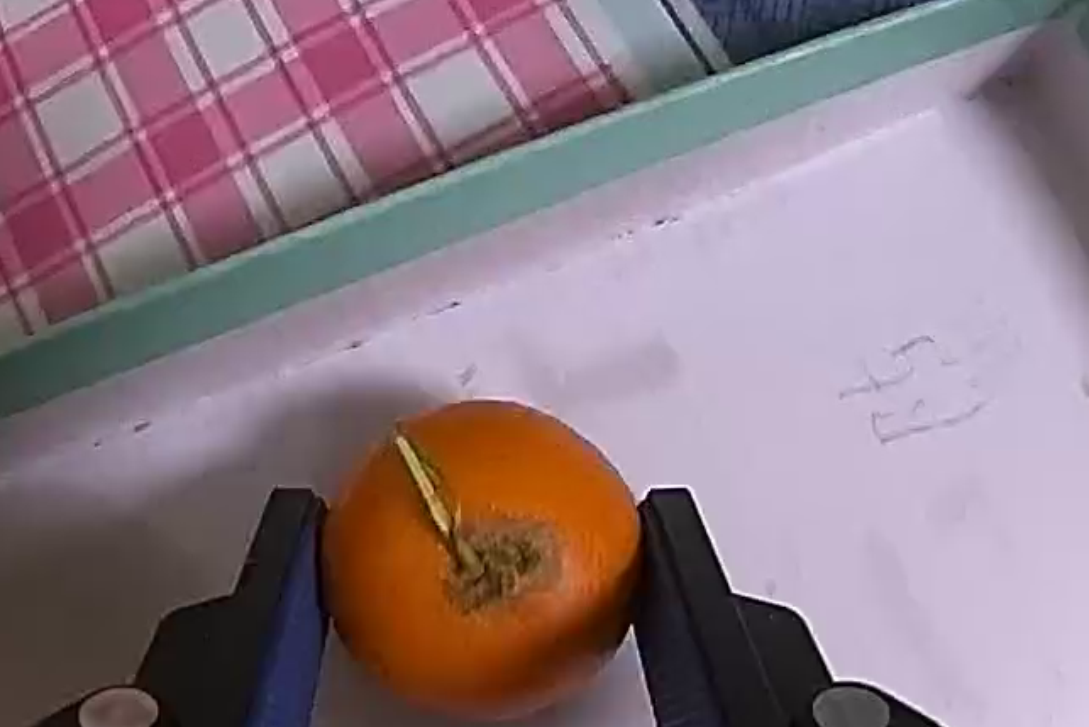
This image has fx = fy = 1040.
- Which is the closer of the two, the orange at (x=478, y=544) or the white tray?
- the orange
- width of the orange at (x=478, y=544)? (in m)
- 0.032 m
